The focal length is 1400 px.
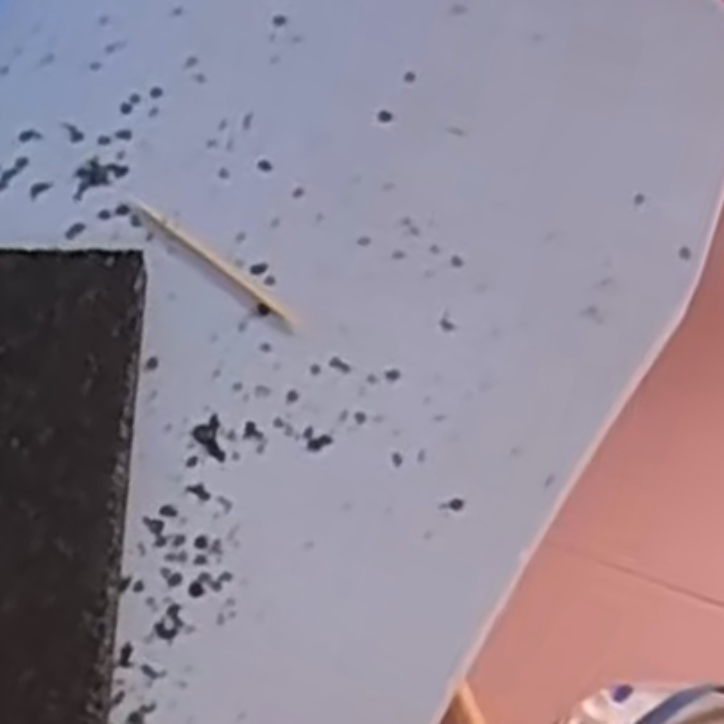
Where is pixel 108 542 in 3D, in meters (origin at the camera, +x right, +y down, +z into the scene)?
(-0.054, 0.038, 0.293)

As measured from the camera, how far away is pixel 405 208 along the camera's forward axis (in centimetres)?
36.8

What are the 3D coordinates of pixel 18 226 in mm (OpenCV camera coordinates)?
(-89, -35, 359)

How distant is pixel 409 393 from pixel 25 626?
0.11 meters

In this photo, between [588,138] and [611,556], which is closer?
[588,138]

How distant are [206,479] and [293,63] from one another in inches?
5.47

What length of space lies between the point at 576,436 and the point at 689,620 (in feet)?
2.80

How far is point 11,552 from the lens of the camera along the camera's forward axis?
289 millimetres

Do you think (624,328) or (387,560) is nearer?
(387,560)

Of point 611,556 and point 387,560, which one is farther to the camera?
point 611,556

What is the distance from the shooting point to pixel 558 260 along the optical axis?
36.3 cm

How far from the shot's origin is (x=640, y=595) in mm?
1147

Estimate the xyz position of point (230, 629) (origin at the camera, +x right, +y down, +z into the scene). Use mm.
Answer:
(-28, 57, 295)

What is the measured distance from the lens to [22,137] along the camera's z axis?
376 mm

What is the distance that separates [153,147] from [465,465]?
0.13 m

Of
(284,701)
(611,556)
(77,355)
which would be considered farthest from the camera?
(611,556)

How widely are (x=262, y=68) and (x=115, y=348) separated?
11.2 centimetres

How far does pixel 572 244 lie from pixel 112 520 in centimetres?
14.3

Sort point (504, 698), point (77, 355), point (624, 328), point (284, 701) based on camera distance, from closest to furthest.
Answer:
point (284, 701) < point (77, 355) < point (624, 328) < point (504, 698)

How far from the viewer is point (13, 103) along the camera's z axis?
0.39 m

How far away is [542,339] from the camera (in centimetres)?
34.9

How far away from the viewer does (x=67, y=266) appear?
338mm

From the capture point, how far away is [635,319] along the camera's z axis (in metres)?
0.35
